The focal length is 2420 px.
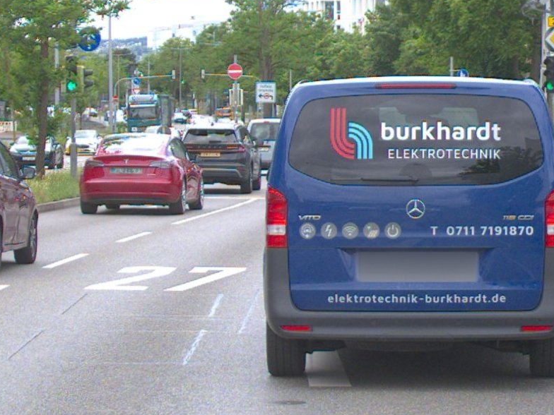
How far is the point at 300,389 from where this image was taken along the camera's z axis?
14.6 m

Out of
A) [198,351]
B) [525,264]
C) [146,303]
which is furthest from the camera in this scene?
[146,303]

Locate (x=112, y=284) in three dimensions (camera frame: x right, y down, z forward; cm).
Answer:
(-162, 75, 2382)

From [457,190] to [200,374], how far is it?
2.48 metres

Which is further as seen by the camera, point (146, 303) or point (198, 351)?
point (146, 303)

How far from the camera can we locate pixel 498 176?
13.8m

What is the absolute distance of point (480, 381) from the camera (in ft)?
47.5

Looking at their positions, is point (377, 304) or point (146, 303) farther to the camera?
point (146, 303)

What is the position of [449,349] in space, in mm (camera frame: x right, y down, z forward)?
(989, 806, 13846)

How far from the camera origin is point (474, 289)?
45.4 ft

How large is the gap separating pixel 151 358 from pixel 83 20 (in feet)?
110

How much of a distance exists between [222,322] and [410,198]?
581cm

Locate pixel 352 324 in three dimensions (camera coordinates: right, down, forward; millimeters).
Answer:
(433, 663, 13787)

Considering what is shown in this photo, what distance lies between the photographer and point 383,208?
13.8 metres

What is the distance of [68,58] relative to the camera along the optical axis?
164ft

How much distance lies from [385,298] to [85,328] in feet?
17.6

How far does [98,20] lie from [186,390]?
35546 mm

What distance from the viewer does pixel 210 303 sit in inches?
838

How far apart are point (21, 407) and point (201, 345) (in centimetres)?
413

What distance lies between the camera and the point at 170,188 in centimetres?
4176

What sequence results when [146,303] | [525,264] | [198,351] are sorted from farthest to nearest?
1. [146,303]
2. [198,351]
3. [525,264]

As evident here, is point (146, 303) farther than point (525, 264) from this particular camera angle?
Yes

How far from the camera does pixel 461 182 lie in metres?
13.8
